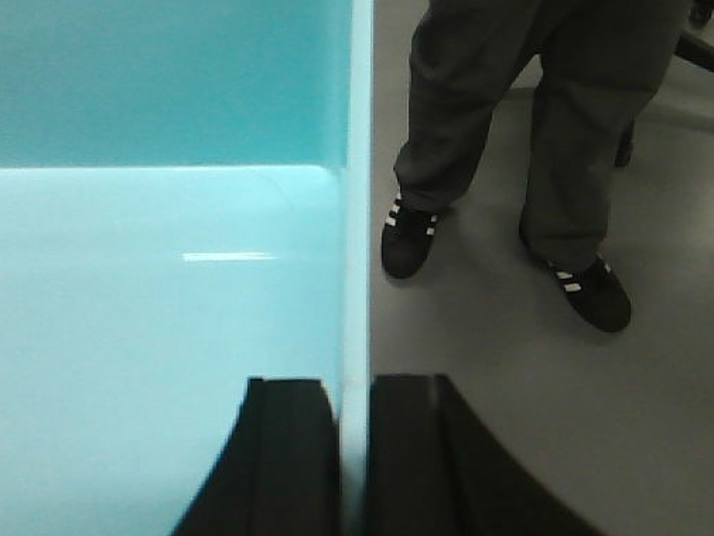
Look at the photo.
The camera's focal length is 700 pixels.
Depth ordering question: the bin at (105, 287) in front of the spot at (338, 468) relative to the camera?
no
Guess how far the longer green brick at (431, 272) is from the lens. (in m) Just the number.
can't see any longer green brick
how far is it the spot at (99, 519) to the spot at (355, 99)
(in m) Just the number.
0.127
